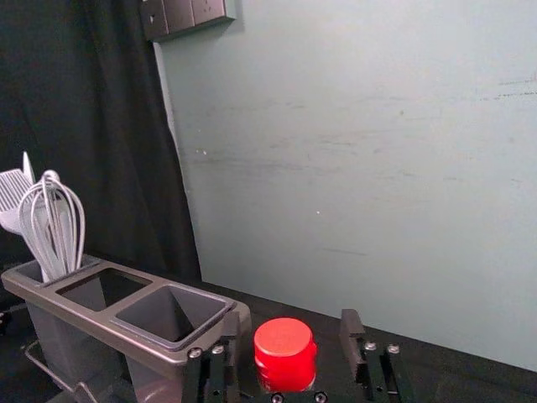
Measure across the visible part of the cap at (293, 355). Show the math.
Real size ≈ 3.1 cm
Endpoints: (254, 355), (316, 355)
Apparent size = 316 - 254 = 62 px
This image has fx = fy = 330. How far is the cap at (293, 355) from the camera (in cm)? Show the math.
Depth = focal length · real size / apparent size = 330 · 3.1 / 62 = 16.5 cm
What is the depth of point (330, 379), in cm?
35.6
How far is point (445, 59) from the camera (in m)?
0.542
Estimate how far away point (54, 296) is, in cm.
23.7
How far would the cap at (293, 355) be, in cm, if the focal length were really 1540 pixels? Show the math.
Depth = focal length · real size / apparent size = 1540 · 3.1 / 62 = 77.0 cm
